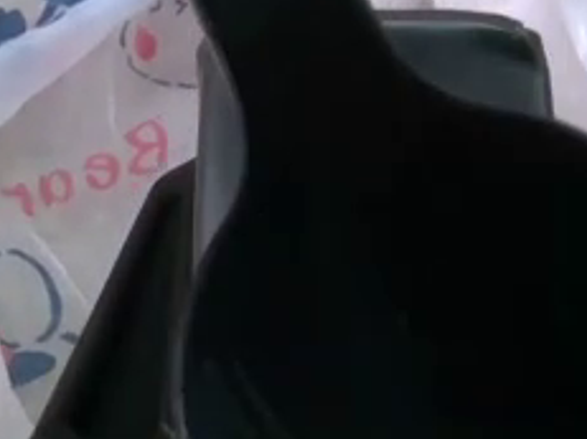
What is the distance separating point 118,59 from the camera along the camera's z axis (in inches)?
10.22

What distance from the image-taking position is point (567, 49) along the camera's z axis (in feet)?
0.910

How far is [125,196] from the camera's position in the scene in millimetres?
244

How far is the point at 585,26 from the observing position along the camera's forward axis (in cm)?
27.5

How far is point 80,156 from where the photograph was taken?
0.792 feet

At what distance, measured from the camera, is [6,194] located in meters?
0.228

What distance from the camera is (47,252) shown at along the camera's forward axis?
0.226 meters
